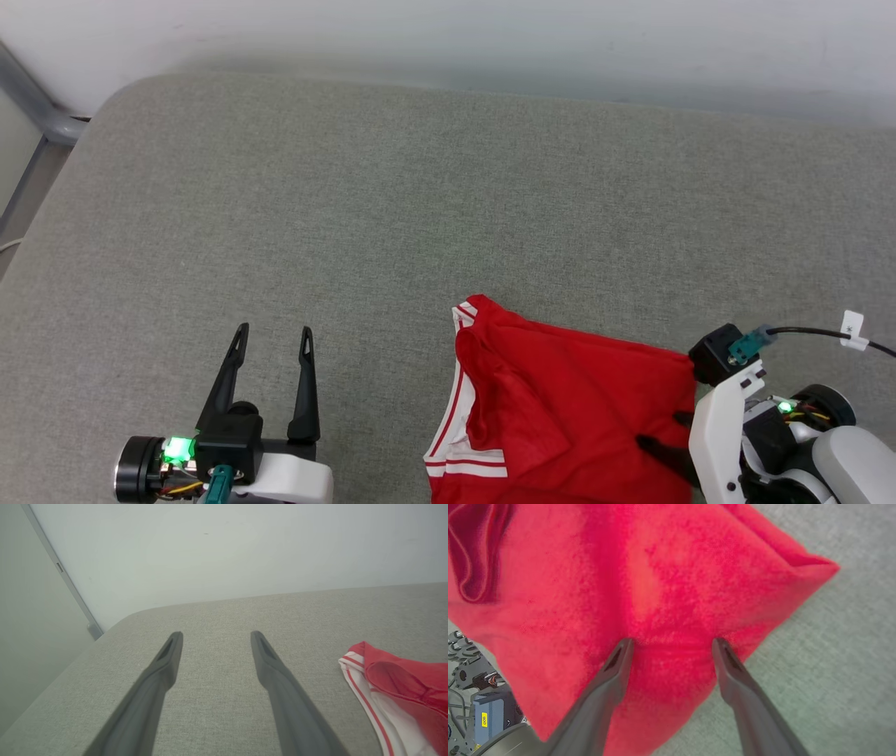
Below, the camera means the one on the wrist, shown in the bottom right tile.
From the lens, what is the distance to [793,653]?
0.311 ft

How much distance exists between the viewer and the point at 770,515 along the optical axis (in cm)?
9.4

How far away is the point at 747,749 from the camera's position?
66 millimetres

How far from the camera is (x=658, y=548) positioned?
0.333 ft

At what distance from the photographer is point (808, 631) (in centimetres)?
9.3

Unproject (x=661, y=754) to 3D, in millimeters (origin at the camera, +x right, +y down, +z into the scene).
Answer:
(-7, 76, 121)

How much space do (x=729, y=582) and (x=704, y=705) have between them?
0.07 metres

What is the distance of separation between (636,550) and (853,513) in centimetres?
10.1

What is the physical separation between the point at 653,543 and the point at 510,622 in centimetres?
9.9

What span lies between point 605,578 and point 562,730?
0.08m

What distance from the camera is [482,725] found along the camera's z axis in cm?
41.6

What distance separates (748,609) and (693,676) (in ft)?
0.14

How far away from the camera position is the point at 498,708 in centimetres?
40.7

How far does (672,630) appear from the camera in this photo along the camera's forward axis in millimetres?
104

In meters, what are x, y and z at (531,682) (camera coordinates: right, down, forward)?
(-0.088, 0.032, 0.122)

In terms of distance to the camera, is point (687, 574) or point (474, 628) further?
point (474, 628)

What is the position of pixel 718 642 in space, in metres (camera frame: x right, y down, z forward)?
(0.022, 0.006, 0.097)

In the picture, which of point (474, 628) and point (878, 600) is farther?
point (474, 628)

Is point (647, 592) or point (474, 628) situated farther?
point (474, 628)

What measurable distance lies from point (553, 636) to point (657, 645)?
6.1 centimetres

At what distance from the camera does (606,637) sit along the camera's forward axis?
0.363 ft
